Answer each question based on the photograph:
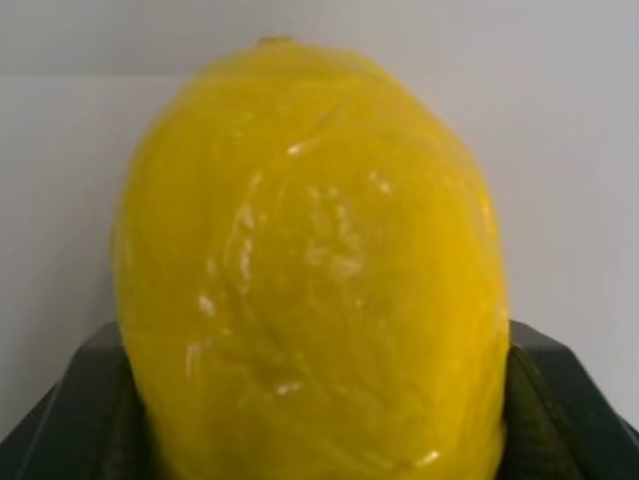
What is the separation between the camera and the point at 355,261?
0.062m

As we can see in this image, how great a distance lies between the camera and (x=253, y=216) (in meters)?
0.061

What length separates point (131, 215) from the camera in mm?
67

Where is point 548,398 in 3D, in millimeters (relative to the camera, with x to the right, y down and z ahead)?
(25, 17, 68)

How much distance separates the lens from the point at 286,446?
6.0 cm

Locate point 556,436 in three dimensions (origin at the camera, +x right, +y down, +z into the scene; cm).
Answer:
(2.4, 2.0, 6.4)

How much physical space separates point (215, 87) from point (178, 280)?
23mm

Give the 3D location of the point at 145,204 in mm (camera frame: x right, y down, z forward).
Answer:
(-19, -4, 66)

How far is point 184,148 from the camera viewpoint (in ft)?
0.215

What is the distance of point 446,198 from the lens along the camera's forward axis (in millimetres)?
68

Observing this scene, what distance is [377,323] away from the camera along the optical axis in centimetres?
6.2

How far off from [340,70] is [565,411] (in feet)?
0.152

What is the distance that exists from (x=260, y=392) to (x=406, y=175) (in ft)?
0.090

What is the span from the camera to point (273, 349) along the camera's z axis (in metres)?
0.060

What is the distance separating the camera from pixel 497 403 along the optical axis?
0.232ft

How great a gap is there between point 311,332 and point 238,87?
0.095ft
